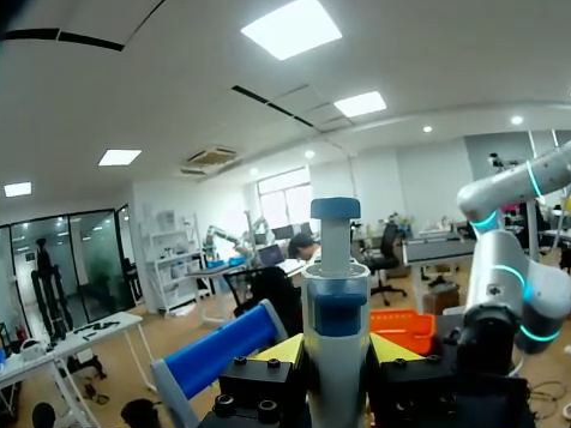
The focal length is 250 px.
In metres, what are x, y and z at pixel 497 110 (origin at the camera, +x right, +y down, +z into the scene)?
(3.232, -1.820, 2.789)

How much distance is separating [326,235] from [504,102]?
4542mm

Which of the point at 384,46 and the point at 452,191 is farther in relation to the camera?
the point at 452,191

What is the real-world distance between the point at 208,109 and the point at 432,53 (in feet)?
8.057

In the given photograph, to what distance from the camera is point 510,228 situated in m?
3.067

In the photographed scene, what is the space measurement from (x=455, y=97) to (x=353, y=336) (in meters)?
3.978

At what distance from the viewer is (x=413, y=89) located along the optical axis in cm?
266.2

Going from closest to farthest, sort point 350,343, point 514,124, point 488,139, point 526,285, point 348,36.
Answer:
point 350,343
point 526,285
point 348,36
point 514,124
point 488,139

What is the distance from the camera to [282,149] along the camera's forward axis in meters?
4.539

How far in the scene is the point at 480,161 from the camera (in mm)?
4119

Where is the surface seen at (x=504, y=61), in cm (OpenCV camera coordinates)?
(221.2, -181.0, 162.0)

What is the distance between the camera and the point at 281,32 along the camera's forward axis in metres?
1.572

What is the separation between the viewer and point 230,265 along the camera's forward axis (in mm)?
3521

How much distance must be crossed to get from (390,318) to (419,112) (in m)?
3.667

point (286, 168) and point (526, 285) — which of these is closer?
point (526, 285)

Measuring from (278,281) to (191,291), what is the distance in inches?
143.22

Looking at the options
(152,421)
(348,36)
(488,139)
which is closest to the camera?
(152,421)

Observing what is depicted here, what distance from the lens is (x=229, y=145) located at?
13.327 feet

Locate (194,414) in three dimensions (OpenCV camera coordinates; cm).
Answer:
(-15.0, 27.7, 26.8)

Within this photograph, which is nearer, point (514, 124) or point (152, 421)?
point (152, 421)

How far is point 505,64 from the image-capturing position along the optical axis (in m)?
1.658

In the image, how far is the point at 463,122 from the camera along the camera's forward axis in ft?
11.482

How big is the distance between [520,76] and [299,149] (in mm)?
3820
